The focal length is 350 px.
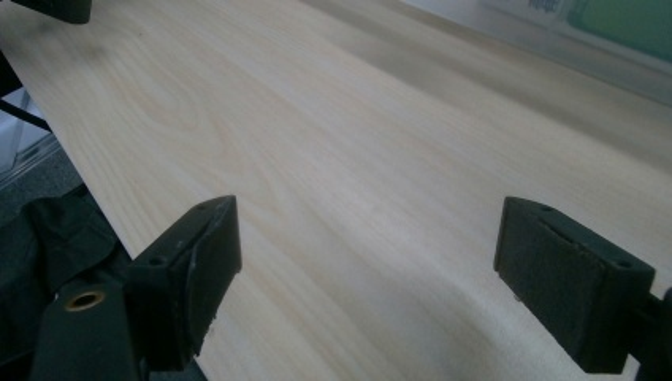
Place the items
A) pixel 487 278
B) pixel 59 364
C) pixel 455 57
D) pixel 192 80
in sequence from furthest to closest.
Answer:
pixel 192 80, pixel 455 57, pixel 487 278, pixel 59 364

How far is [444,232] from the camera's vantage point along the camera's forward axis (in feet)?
0.470

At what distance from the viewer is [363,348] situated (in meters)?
0.126

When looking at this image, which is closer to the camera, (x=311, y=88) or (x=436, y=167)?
(x=436, y=167)

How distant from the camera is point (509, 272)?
9.3cm

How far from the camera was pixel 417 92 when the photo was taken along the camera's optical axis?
18.4 cm

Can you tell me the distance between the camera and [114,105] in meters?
0.219

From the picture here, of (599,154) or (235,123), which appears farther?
(235,123)

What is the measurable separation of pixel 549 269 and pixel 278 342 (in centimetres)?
9.8

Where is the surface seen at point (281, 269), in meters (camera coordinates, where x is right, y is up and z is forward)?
(-0.023, -0.033, 0.147)

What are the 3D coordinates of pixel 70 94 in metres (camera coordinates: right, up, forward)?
(-0.180, 0.066, 0.232)

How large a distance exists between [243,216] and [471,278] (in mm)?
104

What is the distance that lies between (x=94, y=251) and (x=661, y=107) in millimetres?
374

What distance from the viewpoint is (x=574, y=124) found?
159 mm

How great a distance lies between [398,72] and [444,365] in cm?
14.8

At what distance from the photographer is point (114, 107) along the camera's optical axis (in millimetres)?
219

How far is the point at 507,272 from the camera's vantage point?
93 millimetres
